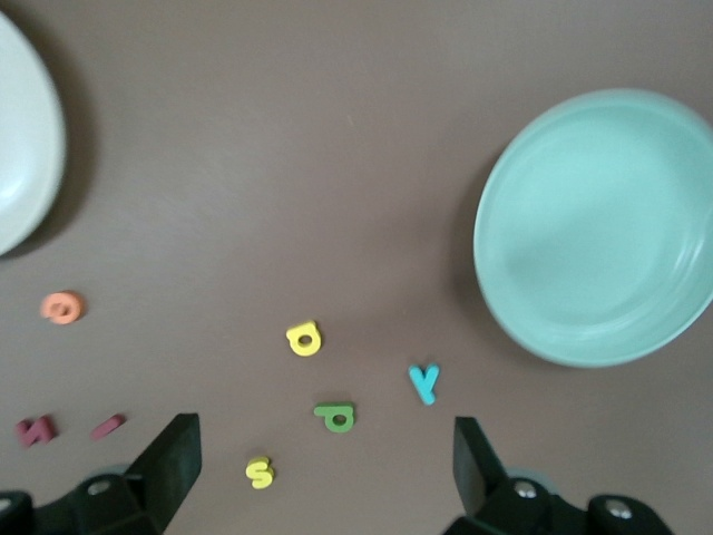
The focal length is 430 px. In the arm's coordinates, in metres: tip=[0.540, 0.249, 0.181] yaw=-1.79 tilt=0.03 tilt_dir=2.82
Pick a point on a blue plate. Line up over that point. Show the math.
Blue plate: at (593, 240)
Where the gripper would land: (344, 310)
Gap right in the image ≈ 0.196 m
Gap up in the image ≈ 0.055 m
Image right, in the arm's axes = (cos(yaw), sin(yaw)) = (cos(-1.79), sin(-1.79)) = (-0.217, -0.976)
Image up, in the arm's axes = (-sin(yaw), cos(yaw)) = (0.976, -0.217)
Move = gap right × image right + gap up × image up = 0.196 × (-0.217, -0.976) + 0.055 × (0.976, -0.217) = (0.011, -0.203) m
Goal = tip + move = (0.540, 0.249) + (0.011, -0.203) = (0.551, 0.046) m
Length of the move = √(0.011² + (-0.203)²) = 0.203 m
Lined up before the move (within 0.02 m)? 0.203 ≥ 0.02, so no
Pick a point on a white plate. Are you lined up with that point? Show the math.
White plate: at (33, 145)
Where the gripper would land: (344, 310)
Gap right in the image ≈ -0.225 m
Gap up in the image ≈ 0.130 m
Image right, in the arm's axes = (cos(yaw), sin(yaw)) = (cos(-1.79), sin(-1.79)) = (-0.217, -0.976)
Image up, in the arm's axes = (-sin(yaw), cos(yaw)) = (0.976, -0.217)
Move = gap right × image right + gap up × image up = -0.225 × (-0.217, -0.976) + 0.130 × (0.976, -0.217) = (0.176, 0.191) m
Goal = tip + move = (0.540, 0.249) + (0.176, 0.191) = (0.716, 0.440) m
Length of the move = √(0.176² + 0.191²) = 0.260 m
Lined up (within 0.02 m)? 0.260 ≥ 0.02, so no
